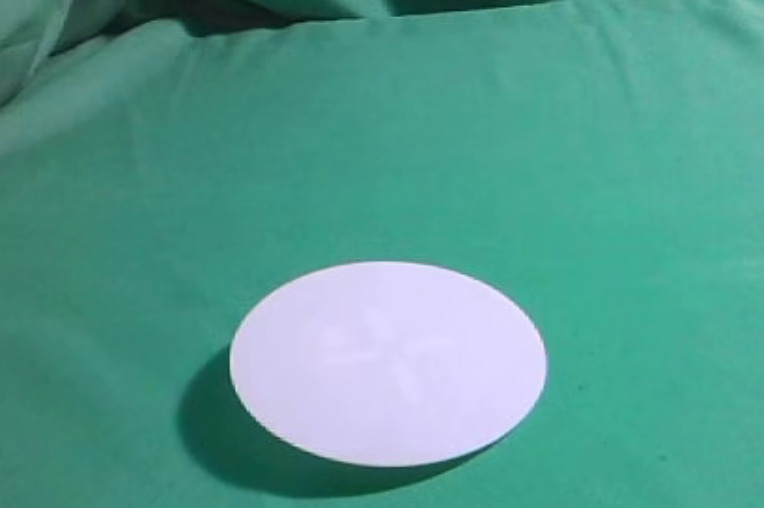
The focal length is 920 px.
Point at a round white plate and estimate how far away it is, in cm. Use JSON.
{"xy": [389, 363], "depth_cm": 34.6}
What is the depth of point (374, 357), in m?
0.349
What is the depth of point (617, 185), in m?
0.458
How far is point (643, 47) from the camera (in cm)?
59.6
